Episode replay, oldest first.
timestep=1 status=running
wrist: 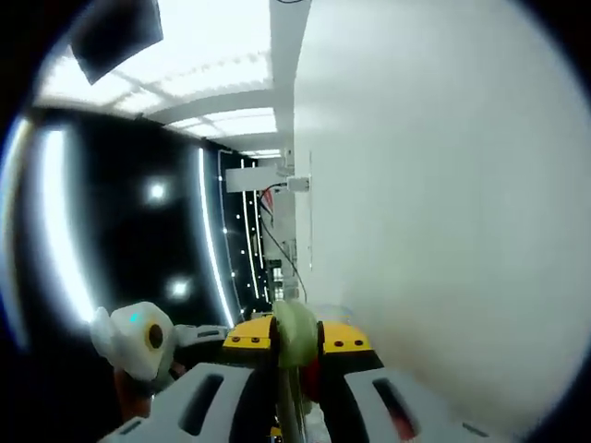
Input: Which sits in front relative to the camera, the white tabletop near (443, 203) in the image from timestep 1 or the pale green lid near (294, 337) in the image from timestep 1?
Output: white tabletop
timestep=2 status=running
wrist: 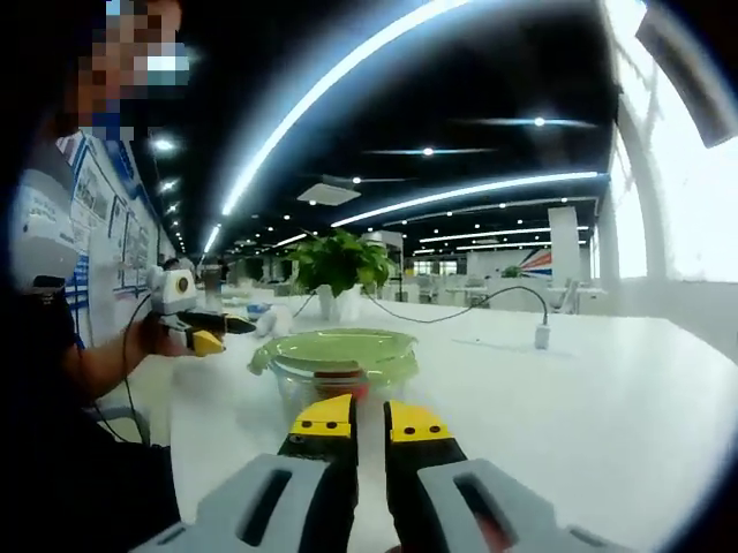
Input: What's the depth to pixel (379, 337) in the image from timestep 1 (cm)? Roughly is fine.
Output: 12
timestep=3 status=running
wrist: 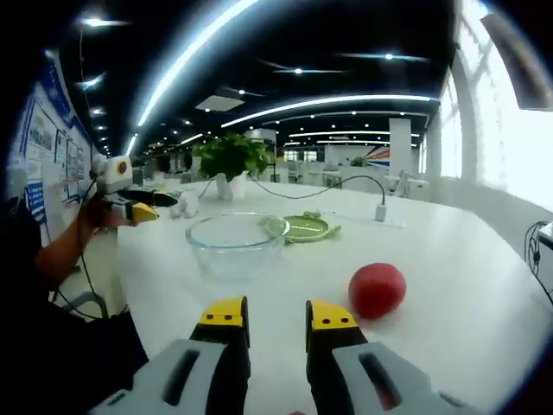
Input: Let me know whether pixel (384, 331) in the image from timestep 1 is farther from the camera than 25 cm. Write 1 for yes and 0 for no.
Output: 0
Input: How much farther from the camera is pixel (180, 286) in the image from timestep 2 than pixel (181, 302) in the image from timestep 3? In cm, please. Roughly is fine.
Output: 9
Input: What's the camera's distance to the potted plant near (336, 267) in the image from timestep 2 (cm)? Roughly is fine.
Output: 76
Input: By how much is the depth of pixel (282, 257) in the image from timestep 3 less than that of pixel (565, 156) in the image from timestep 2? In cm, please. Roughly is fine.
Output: 239
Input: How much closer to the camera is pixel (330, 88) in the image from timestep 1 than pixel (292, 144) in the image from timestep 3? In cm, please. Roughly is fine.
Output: 529
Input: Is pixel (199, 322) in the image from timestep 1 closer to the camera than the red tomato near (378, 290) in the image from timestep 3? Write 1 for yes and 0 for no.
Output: 0
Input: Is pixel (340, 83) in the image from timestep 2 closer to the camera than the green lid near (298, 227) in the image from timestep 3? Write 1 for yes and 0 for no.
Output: 0
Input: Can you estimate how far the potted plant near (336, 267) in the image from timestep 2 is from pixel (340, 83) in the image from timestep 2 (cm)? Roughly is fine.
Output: 249
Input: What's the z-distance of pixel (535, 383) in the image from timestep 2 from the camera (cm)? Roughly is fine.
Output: 28
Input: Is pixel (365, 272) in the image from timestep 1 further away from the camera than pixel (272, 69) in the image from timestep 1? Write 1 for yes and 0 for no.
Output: 0
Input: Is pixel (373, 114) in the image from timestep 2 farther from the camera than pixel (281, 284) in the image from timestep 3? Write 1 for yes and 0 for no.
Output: 1
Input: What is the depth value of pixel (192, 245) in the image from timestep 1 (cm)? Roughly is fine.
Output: 351
